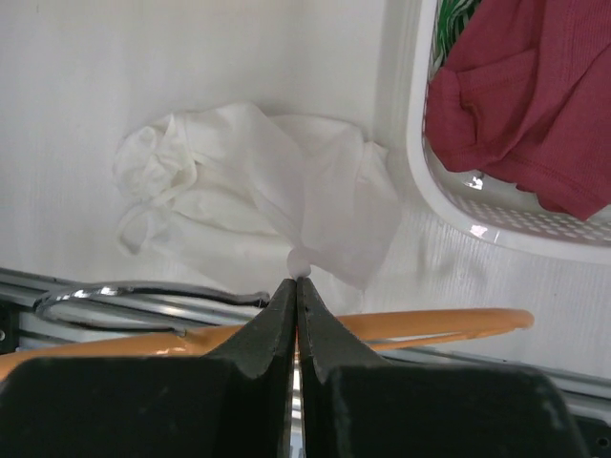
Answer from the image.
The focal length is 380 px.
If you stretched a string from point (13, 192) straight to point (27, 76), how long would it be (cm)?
About 12.3 cm
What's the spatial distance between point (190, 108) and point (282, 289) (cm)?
About 28.5 cm
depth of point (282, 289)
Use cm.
About 12.5 cm
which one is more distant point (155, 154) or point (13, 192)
Point (13, 192)
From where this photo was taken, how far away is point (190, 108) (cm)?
About 35.4 cm
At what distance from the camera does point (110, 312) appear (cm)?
About 40.4 cm
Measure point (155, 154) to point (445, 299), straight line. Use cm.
About 28.9 cm
